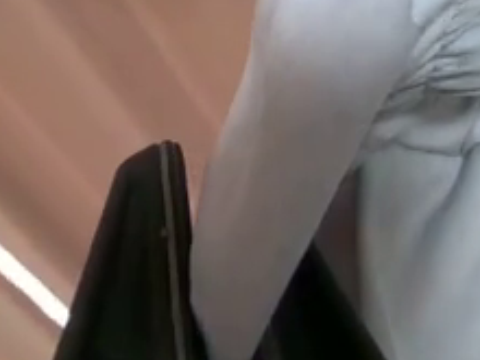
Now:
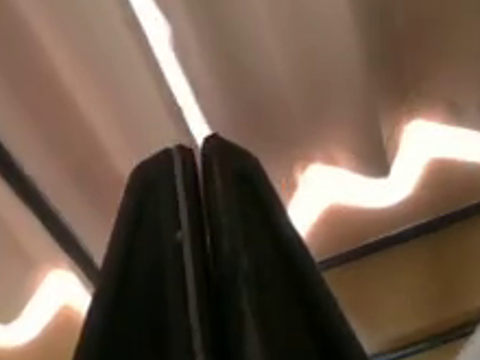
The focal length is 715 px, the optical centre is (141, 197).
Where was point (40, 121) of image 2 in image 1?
out of view
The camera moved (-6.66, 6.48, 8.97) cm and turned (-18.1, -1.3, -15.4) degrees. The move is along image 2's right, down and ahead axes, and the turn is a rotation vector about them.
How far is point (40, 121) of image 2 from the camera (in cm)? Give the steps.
Match in image 1: out of view, so can't triangulate
Depth by eye ≈ 86.3 cm
